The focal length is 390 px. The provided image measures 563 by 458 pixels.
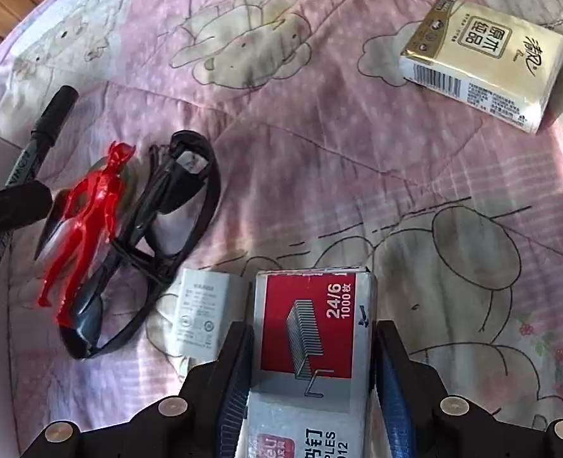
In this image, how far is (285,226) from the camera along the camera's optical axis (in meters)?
0.19

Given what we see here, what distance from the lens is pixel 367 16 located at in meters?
0.21

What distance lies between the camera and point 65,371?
0.23 metres

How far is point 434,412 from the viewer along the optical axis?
7.4 cm

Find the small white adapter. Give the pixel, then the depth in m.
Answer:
(204, 311), 0.177 m

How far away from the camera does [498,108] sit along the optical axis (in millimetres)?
158

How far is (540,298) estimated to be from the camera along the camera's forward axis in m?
0.14

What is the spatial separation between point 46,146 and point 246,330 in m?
0.14

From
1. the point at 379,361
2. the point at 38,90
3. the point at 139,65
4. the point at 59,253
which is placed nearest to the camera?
the point at 379,361

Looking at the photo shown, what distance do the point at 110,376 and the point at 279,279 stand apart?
0.16 meters

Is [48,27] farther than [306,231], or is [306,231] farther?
[48,27]

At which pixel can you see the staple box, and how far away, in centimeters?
[314, 369], 10.5 centimeters

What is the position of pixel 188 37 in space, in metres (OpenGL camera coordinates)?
(-0.074, 0.147, -0.269)

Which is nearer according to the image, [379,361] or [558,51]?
[379,361]

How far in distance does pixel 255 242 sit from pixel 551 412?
0.16 meters

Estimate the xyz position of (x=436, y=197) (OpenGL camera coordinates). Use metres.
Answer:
(0.071, 0.015, -0.168)

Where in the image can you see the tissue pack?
(488, 68)

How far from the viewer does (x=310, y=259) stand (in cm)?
18.3

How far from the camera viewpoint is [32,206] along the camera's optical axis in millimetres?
156

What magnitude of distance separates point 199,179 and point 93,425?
0.559 feet
